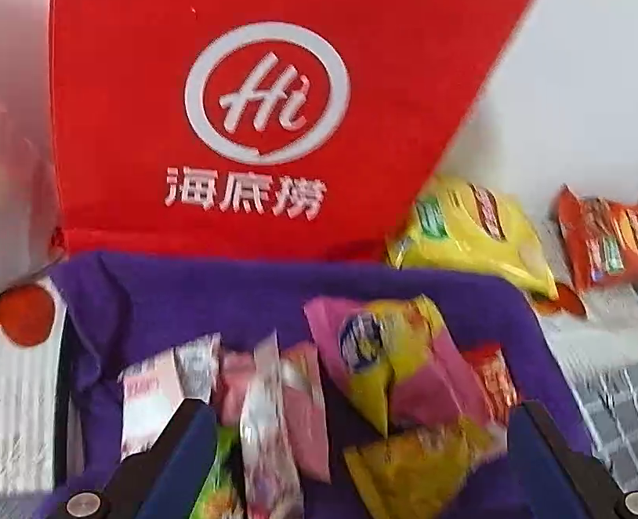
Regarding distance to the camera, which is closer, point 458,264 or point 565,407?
point 565,407

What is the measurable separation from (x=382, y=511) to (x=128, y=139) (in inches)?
9.80

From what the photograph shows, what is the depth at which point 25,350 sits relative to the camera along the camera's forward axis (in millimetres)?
262

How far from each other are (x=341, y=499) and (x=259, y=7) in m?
0.261

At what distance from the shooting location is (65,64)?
0.633ft

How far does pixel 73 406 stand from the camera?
23.5cm

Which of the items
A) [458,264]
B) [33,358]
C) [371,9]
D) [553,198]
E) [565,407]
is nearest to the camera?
[371,9]

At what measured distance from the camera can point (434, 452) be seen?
0.231 metres

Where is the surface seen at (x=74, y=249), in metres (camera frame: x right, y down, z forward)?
(-0.156, -0.008, 0.280)

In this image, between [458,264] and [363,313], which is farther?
[458,264]

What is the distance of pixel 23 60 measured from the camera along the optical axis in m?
0.275

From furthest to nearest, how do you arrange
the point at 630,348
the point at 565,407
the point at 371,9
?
the point at 630,348, the point at 565,407, the point at 371,9

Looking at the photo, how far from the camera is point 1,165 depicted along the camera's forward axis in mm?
237

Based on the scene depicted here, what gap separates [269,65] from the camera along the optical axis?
22.0cm

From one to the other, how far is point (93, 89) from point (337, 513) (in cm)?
26.0

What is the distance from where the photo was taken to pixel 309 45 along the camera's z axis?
21.5cm

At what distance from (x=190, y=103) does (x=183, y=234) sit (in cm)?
9.3

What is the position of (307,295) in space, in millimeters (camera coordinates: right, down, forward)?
(-8, 25, 337)

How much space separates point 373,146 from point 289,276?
107mm

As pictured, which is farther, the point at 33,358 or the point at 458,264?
the point at 458,264

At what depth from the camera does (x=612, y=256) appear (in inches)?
18.48

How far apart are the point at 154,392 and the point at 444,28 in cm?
23.2

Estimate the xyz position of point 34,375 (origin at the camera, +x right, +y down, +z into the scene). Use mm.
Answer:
(-176, 68, 254)
